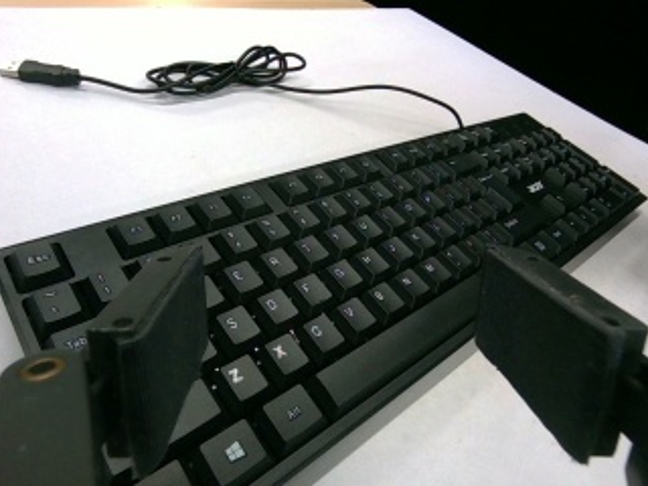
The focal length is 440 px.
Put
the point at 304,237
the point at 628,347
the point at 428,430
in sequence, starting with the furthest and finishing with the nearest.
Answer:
the point at 304,237
the point at 428,430
the point at 628,347

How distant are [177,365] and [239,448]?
6.8cm

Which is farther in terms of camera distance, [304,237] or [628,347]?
[304,237]

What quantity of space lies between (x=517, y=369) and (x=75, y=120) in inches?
10.79

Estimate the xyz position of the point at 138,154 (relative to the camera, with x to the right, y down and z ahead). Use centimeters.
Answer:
(-10.9, -5.2, 25.3)

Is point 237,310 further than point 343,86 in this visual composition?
No

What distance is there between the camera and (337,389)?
0.162 meters

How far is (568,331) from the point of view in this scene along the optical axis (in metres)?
0.075

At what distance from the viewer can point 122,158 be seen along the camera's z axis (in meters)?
0.246

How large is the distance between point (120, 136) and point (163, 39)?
0.506ft

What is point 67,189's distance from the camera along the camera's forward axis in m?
0.219

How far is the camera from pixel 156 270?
0.089 metres

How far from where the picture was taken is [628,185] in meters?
0.369

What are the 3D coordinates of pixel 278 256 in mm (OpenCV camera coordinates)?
(-21, 6, 197)

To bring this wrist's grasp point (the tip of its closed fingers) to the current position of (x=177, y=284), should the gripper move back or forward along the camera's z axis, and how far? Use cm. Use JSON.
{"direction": "back", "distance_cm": 2.9}

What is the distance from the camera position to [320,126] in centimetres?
33.4

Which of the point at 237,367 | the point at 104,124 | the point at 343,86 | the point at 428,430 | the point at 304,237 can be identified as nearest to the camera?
the point at 237,367

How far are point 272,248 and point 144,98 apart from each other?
0.170m

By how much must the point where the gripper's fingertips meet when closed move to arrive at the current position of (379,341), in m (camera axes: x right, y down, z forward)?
(0.018, 0.033, 0.070)

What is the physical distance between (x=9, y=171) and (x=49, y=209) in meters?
0.036

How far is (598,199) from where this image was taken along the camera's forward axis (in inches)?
13.20

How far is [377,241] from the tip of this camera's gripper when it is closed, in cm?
11.8

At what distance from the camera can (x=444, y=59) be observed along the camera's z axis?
0.527 meters

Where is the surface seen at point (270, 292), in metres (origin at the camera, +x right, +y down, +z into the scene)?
(-0.023, 0.021, 0.188)

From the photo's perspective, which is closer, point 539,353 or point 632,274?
point 539,353

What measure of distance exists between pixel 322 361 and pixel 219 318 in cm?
4.3

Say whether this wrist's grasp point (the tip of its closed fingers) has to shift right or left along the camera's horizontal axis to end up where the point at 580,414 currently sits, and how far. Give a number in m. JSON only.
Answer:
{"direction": "right", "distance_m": 0.036}
